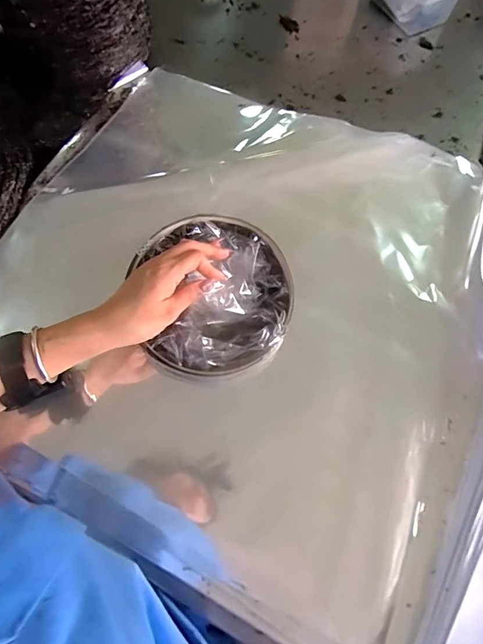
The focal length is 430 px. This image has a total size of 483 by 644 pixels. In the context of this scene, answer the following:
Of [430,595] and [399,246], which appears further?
[399,246]

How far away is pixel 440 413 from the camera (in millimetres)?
485

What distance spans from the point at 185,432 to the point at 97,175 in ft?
1.12

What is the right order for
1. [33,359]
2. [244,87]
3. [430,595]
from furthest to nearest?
1. [244,87]
2. [430,595]
3. [33,359]

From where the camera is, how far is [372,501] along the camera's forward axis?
0.46 m

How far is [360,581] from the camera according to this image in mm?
445

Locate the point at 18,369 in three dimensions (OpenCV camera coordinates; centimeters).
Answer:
(-19.6, 3.8, 37.6)

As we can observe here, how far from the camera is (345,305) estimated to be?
1.713 feet

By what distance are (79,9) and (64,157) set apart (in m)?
0.18

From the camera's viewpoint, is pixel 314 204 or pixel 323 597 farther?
pixel 314 204

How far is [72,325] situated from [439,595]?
1.354 feet

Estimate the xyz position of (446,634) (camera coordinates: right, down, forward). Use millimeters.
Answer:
(175, 263, 431)

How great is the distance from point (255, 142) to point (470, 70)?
1.272 ft

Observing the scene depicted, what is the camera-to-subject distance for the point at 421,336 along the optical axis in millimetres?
511

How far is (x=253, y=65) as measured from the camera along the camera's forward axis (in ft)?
2.09

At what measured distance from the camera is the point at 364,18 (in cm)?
67.4

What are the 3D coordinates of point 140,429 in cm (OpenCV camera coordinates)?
(-11.2, 11.3, 49.0)

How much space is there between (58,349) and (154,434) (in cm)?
15.8

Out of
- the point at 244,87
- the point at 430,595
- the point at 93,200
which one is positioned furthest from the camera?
the point at 244,87

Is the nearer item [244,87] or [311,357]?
[311,357]

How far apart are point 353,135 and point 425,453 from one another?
39.7 cm

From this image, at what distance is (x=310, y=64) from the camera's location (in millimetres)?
643

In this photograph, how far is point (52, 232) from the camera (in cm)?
51.0
